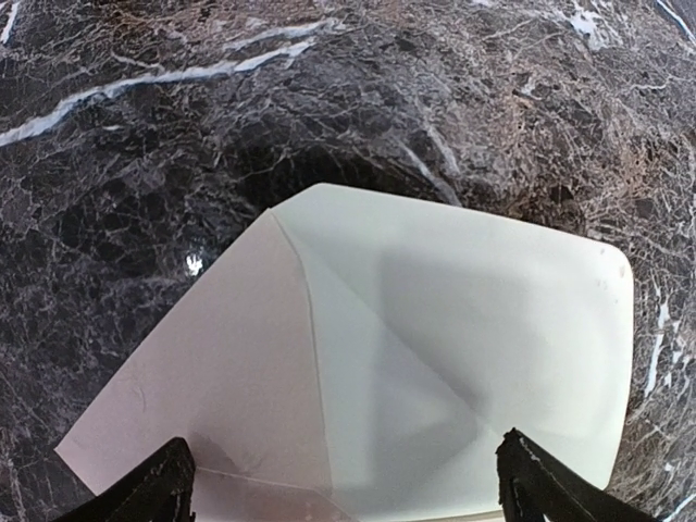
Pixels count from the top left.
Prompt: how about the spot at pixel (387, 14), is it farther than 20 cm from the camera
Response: No

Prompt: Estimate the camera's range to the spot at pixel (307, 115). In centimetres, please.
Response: 10.5 cm

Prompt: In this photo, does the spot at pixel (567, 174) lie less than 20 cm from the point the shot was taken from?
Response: Yes

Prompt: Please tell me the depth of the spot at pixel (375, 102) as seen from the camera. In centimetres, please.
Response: 10.7 cm

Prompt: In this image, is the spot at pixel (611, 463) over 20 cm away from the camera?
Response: No

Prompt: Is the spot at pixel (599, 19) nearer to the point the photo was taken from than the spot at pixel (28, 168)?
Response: No

